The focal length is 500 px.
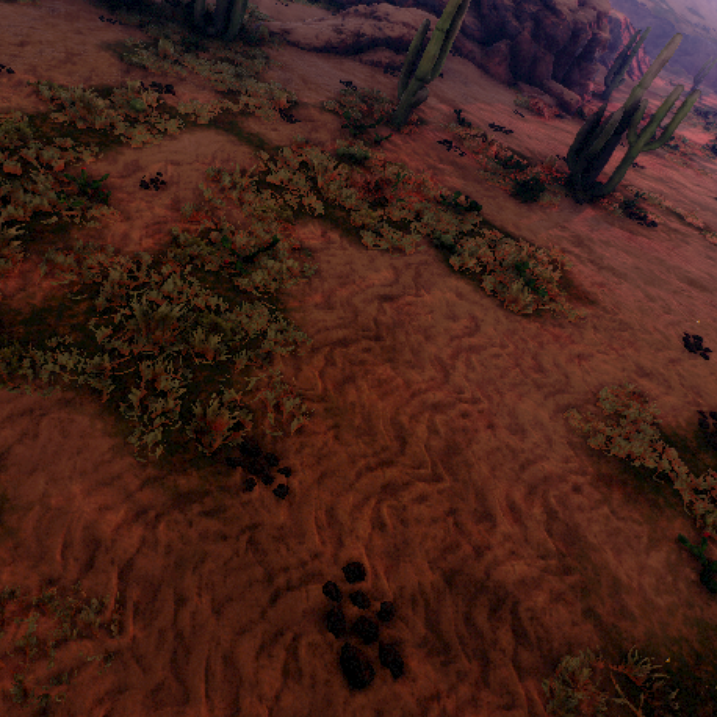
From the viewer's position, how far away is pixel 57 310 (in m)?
5.04

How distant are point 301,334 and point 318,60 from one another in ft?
41.0

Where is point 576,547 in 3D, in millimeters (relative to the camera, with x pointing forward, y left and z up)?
(5375, -2129, -1830)

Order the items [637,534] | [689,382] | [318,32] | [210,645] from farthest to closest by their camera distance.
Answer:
[318,32] > [689,382] > [637,534] > [210,645]

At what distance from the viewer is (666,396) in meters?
7.87

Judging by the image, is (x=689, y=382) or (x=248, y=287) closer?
(x=248, y=287)

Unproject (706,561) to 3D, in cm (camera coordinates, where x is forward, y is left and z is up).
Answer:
(559, -347, -200)

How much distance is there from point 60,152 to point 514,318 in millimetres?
7293

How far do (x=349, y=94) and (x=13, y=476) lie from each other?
12.6 metres

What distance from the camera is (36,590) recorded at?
3.42 metres

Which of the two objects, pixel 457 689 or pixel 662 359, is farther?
pixel 662 359

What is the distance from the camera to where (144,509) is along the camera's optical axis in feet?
13.3

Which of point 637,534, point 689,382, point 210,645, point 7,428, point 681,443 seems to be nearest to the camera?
point 210,645

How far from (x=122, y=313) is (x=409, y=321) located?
3.71 metres

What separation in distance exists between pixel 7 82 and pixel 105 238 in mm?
4344

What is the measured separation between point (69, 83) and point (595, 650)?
410 inches

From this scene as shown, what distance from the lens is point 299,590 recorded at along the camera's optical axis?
4.08m

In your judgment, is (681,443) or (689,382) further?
(689,382)

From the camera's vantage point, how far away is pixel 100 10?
11.9m

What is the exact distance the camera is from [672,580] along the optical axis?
551 cm

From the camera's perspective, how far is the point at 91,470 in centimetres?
410

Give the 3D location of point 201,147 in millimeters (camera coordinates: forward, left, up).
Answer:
(8292, 2781, 3717)

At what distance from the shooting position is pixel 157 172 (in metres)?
7.45
